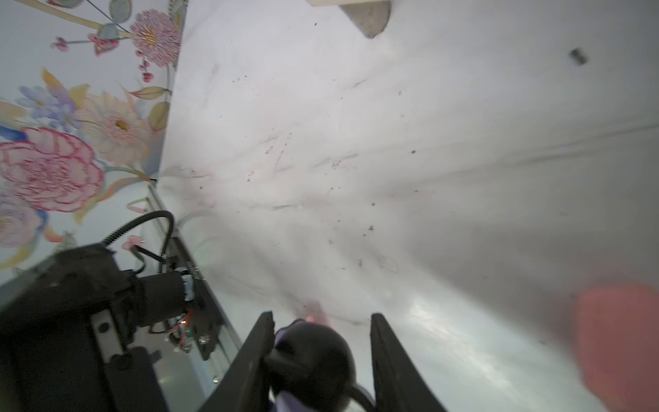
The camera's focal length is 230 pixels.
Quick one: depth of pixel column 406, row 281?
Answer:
approximately 14.9 cm
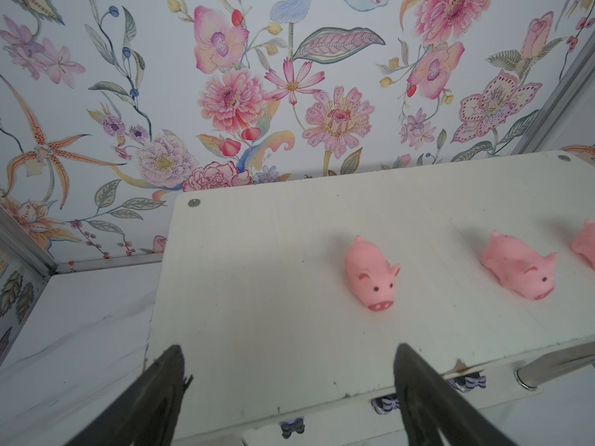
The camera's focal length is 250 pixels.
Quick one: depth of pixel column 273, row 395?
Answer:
approximately 14.5 cm
